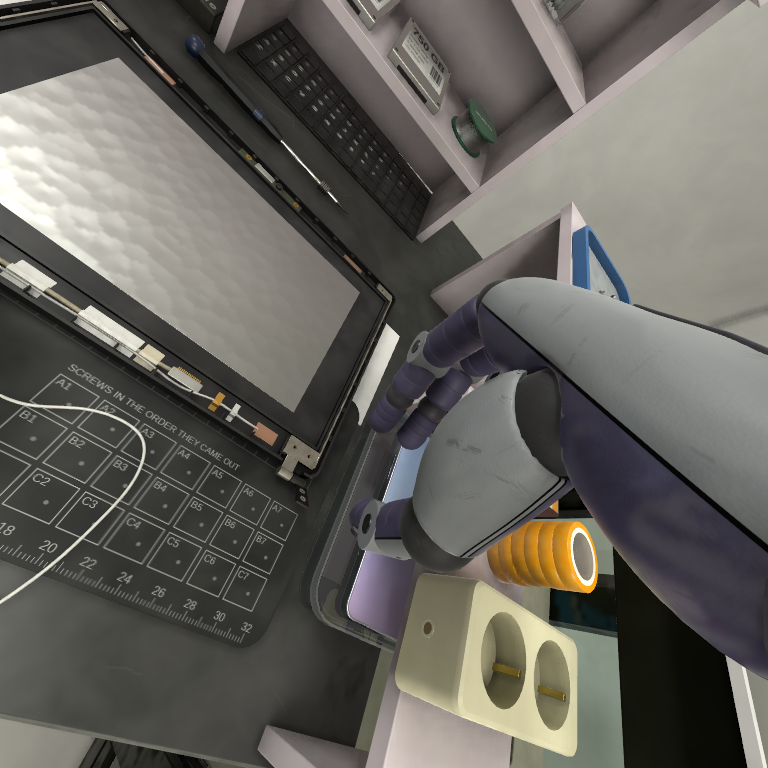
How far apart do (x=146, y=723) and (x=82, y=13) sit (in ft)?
1.55

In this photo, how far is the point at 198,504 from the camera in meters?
0.24

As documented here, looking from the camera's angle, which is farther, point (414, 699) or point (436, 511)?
point (414, 699)

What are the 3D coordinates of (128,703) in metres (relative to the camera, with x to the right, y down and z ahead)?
(-0.133, 0.167, 0.192)

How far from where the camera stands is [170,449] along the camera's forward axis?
0.23 meters

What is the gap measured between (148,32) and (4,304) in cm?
27.7

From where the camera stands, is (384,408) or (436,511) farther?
(384,408)

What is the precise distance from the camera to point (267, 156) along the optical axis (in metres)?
0.36

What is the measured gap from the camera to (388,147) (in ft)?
1.66

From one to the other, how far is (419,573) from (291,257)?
282mm

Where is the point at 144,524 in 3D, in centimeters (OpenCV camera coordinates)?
(-14.0, 8.2, 21.5)

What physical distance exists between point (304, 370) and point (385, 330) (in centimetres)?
12.3

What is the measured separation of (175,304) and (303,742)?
0.29 metres

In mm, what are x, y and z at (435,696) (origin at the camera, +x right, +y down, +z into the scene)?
(23, 137, 161)

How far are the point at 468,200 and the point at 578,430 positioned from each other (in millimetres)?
442

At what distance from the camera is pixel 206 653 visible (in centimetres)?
22.0

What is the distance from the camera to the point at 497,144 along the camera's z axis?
466 millimetres

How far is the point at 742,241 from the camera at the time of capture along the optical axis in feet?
4.20

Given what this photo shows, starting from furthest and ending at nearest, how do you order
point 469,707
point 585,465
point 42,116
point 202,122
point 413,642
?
1. point 202,122
2. point 42,116
3. point 413,642
4. point 469,707
5. point 585,465

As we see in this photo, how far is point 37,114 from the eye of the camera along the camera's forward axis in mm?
235

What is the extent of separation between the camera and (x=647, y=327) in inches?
2.69

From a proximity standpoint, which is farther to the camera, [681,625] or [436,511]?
[681,625]

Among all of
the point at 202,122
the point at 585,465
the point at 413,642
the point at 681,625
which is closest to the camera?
the point at 585,465
